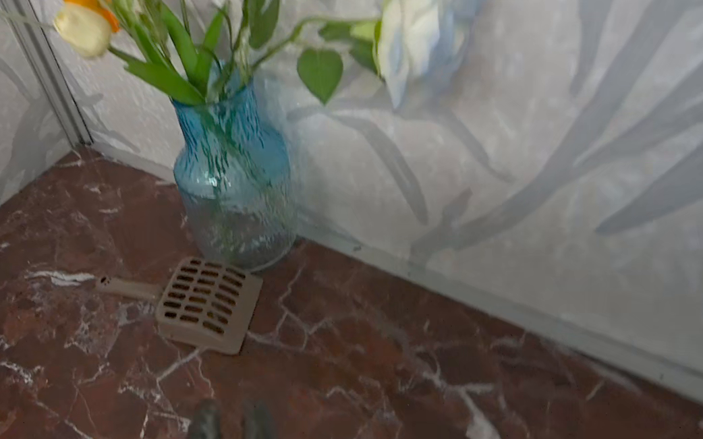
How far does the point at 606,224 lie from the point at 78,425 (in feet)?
1.549

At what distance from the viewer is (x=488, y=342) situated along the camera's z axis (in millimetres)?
459

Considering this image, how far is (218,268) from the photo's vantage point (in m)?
0.483

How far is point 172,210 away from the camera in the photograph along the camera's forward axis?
0.576 m

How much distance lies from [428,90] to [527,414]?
0.252m

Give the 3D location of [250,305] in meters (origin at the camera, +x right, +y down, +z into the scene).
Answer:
(-0.106, 0.082, 0.473)

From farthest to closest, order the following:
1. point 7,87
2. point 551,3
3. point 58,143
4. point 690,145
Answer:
point 58,143
point 7,87
point 690,145
point 551,3

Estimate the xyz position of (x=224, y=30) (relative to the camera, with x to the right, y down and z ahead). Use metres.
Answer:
(-0.127, -0.179, 0.431)

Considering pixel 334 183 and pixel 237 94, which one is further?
pixel 334 183

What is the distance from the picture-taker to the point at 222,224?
18.41 inches

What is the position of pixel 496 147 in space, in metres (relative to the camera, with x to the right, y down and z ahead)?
(0.112, -0.057, 0.411)

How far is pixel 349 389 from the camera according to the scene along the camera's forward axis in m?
0.426

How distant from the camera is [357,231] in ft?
1.793

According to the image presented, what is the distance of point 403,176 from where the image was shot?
472 millimetres

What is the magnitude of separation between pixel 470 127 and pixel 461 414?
0.215 meters

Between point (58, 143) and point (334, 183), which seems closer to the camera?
point (334, 183)

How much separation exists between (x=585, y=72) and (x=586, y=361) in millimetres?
224

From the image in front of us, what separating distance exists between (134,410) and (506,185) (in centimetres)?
37.8

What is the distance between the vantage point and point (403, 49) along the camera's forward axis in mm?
291

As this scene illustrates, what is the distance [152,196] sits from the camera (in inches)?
23.37

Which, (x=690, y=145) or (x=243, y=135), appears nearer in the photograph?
(x=690, y=145)

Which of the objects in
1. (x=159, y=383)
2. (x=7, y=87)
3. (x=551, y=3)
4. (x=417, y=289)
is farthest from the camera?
(x=7, y=87)

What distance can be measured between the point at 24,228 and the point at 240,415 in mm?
415
